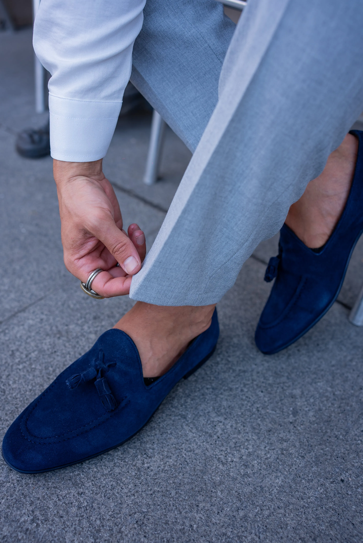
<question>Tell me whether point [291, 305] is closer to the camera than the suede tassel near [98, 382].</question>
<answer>no</answer>
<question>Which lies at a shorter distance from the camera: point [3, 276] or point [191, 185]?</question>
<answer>point [191, 185]</answer>
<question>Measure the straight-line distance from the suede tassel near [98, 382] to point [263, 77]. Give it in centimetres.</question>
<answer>36.5</answer>
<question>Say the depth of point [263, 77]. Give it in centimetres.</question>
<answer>41.8</answer>
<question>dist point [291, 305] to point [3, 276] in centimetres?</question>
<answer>46.8</answer>
